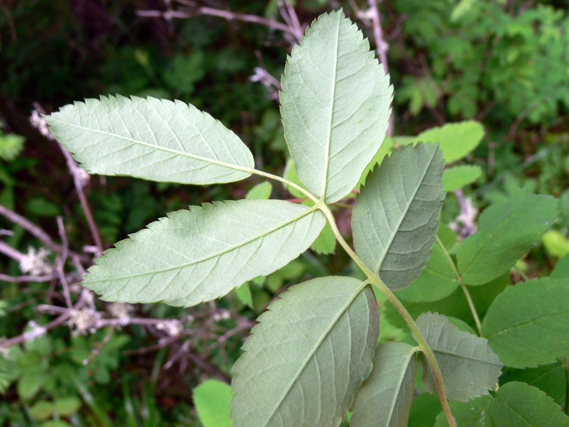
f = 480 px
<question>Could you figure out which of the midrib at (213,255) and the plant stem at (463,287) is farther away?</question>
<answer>That would be the plant stem.</answer>
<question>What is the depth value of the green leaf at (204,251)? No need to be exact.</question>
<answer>I'd say 81 millimeters.</answer>
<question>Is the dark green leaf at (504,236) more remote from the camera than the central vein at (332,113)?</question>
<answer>Yes</answer>
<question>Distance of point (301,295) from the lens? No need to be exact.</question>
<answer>Somewhere near 81 millimeters.</answer>
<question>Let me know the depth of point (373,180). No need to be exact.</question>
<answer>I'd estimate 87 millimeters.</answer>
